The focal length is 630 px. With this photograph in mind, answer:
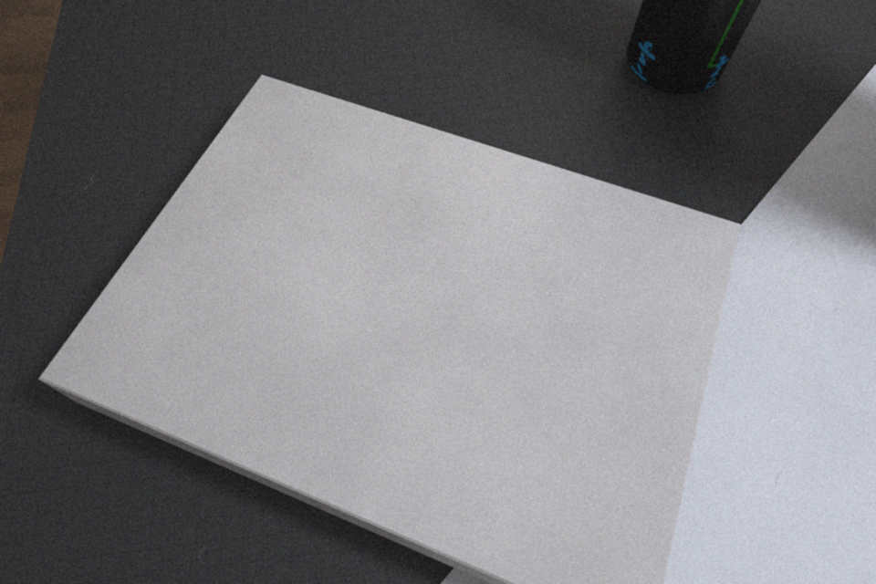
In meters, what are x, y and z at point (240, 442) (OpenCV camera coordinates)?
(-0.069, 0.053, 0.219)

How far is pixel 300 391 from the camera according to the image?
22.8 centimetres

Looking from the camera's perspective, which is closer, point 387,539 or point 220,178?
point 387,539

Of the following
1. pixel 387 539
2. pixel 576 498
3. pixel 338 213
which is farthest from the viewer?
pixel 338 213

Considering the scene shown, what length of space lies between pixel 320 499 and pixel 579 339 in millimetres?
110

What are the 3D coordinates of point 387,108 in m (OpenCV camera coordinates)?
(-0.027, -0.098, 0.334)

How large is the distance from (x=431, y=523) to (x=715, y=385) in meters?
0.135

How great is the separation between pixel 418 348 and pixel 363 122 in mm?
114

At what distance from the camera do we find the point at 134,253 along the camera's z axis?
0.255m

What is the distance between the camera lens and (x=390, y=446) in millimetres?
219

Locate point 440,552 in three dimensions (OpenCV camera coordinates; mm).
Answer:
(1, 85, 203)

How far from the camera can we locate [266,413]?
22.4 cm

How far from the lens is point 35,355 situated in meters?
0.268

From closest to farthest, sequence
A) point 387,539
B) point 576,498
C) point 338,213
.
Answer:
point 576,498, point 387,539, point 338,213

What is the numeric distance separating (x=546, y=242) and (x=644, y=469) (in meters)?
0.096

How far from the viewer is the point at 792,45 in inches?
14.06

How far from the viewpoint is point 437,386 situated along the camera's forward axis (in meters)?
0.229

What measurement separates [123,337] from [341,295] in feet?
0.273

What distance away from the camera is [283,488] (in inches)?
8.78

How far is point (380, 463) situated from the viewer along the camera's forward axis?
0.216 meters

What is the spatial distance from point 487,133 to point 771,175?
144 mm

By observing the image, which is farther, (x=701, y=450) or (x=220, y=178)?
(x=220, y=178)
